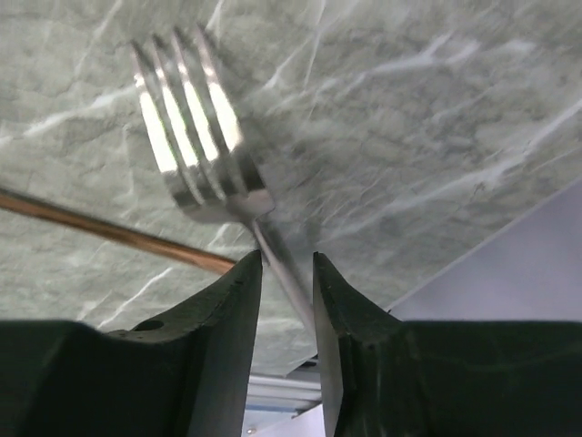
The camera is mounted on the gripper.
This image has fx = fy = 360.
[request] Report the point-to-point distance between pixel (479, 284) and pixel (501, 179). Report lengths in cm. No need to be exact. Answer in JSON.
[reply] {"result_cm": 10}
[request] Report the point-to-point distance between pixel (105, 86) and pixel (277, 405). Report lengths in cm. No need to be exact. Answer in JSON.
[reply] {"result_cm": 31}
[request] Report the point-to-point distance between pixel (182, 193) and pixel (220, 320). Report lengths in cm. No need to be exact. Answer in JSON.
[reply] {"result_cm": 5}
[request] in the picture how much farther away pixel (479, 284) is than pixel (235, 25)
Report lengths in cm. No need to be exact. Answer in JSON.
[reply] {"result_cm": 13}
